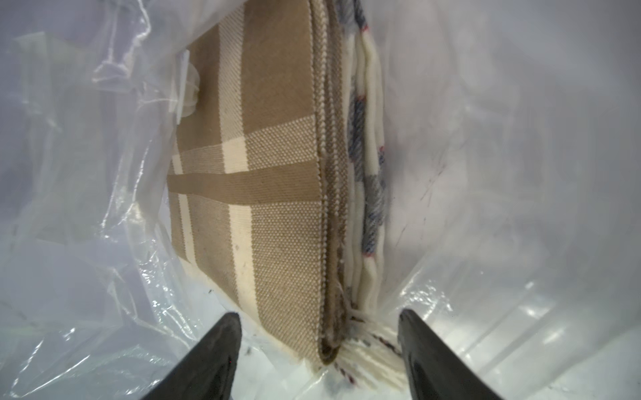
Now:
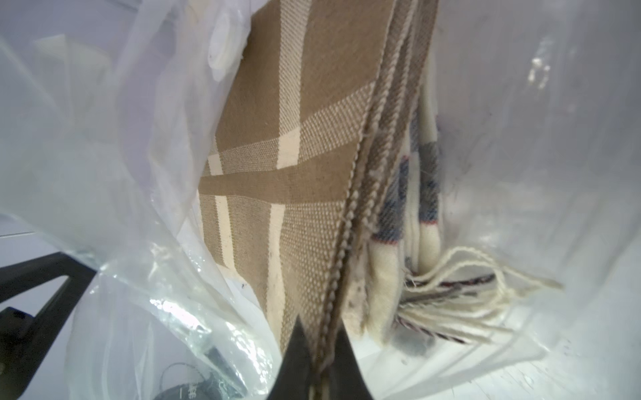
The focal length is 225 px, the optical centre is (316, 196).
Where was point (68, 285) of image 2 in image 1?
moved
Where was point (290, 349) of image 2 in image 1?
on the gripper
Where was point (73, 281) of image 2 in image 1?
moved
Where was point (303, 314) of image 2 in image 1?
moved
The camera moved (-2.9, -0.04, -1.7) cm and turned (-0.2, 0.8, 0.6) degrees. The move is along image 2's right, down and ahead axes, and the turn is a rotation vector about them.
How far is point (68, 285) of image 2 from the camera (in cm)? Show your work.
Match in image 1: it moved, so can't triangulate
Estimated depth ≈ 15.2 cm
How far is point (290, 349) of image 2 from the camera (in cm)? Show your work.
Match in image 1: it moves with the camera, so can't triangulate
Estimated depth ≈ 7.3 cm
